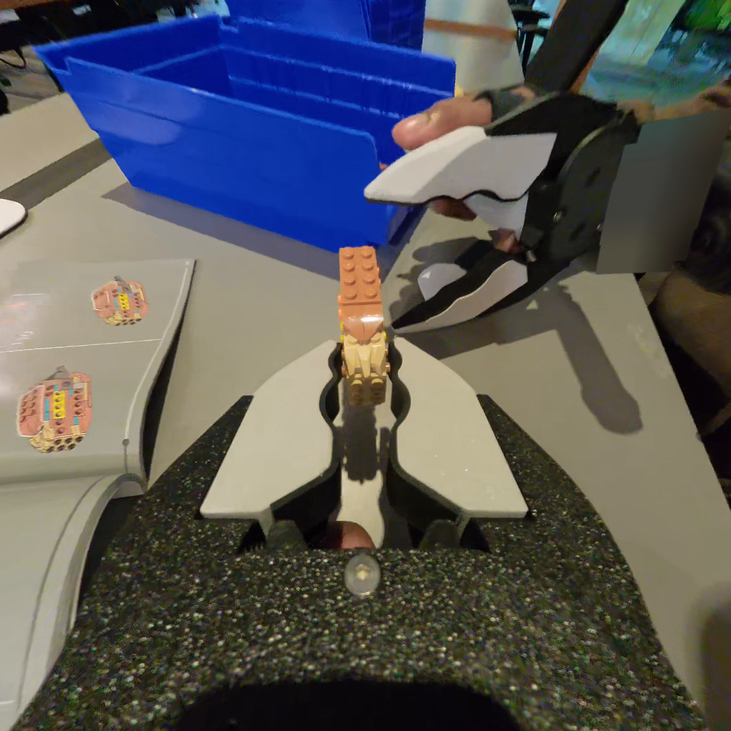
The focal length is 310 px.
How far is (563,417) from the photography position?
0.202 metres

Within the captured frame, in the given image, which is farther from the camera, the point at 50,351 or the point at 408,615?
the point at 50,351

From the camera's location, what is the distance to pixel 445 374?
10.4 cm

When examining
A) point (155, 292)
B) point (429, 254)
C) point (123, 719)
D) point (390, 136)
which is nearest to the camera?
point (123, 719)

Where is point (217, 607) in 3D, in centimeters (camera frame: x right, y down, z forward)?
(-2.2, 3.6, 4.6)

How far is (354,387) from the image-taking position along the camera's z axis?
0.397 ft

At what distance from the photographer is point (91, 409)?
16.5 centimetres

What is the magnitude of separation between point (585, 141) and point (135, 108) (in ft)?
1.019

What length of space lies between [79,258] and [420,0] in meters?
0.696

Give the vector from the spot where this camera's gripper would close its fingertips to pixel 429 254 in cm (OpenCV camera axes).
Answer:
(6.2, -9.6, 14.8)

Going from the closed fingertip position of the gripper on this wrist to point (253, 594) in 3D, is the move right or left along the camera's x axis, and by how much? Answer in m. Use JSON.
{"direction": "left", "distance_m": 0.016}

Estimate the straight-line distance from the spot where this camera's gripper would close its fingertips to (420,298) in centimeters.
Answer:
13.1

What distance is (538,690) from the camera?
39mm

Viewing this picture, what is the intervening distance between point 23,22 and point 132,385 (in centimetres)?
222.8

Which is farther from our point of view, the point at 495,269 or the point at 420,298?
the point at 420,298

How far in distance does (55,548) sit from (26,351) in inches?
5.73

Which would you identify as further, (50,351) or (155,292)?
(155,292)

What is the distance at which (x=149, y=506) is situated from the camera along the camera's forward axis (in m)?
0.064

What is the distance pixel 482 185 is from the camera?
14.7 cm

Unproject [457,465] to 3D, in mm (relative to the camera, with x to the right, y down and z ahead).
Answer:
(22, 24, 72)

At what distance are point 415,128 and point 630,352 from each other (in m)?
0.228

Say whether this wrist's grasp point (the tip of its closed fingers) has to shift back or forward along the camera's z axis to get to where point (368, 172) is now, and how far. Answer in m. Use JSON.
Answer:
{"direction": "forward", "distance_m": 0.059}

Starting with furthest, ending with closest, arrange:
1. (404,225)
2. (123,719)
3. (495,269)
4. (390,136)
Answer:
(390,136) → (404,225) → (495,269) → (123,719)

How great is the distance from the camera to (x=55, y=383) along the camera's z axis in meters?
0.175

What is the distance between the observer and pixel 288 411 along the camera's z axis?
0.088 m

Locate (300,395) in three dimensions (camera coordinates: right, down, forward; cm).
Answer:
(-2.0, 0.9, 9.4)

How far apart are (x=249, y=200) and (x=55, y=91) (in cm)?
383.0
